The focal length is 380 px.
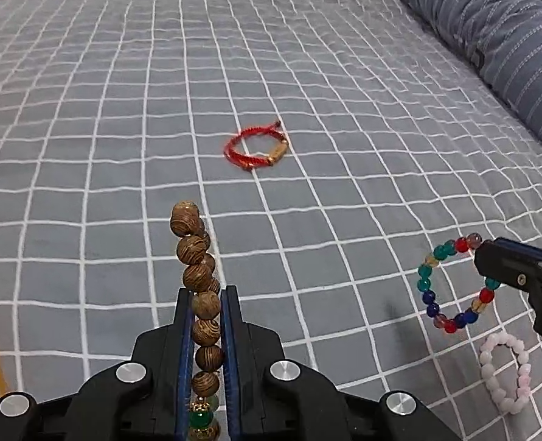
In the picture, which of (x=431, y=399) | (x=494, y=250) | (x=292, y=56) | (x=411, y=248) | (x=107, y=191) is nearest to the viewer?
(x=494, y=250)

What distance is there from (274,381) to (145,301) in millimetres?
188

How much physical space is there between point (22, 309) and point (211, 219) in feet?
0.52

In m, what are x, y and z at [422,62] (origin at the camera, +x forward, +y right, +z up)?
(0.654, 0.312, 0.304)

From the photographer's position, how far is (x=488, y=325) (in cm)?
28.9

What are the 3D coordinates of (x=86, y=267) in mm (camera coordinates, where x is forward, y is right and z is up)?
(242, -131, -35)

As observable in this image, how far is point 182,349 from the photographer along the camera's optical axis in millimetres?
84

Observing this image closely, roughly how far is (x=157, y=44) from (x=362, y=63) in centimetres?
33.2

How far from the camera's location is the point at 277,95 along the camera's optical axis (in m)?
0.45

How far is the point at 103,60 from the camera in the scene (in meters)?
0.44

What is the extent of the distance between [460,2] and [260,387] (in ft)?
2.98

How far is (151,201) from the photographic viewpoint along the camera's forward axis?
11.58 inches

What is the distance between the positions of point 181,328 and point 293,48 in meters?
0.57

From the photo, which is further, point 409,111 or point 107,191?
point 409,111

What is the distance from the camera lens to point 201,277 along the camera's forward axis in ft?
0.38

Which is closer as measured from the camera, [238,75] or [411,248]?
[411,248]

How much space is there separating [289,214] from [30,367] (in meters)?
0.23

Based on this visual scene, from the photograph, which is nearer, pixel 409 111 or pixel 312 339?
pixel 312 339

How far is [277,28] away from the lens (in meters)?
0.61

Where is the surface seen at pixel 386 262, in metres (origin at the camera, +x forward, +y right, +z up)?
(0.305, 0.098, -0.035)

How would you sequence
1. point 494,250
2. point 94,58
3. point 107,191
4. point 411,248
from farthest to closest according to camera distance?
point 94,58
point 411,248
point 107,191
point 494,250

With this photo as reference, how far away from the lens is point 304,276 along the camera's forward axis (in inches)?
10.98

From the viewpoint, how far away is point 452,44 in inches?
30.10
